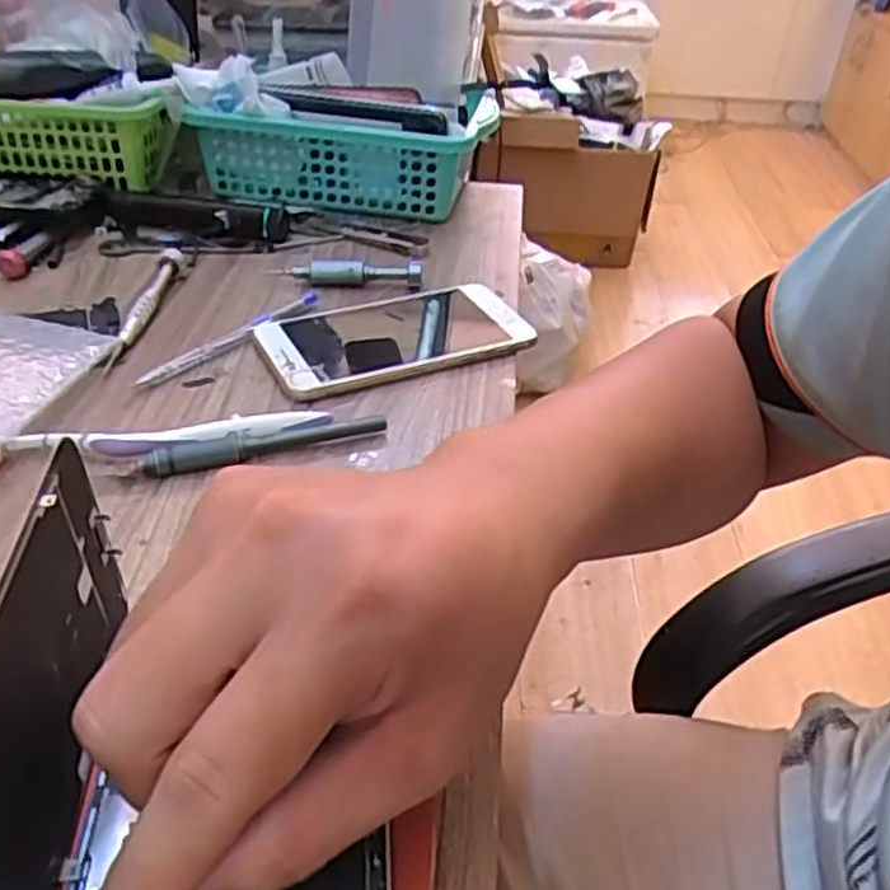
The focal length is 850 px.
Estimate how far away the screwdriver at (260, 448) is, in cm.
40.8
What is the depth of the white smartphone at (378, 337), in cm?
49.9
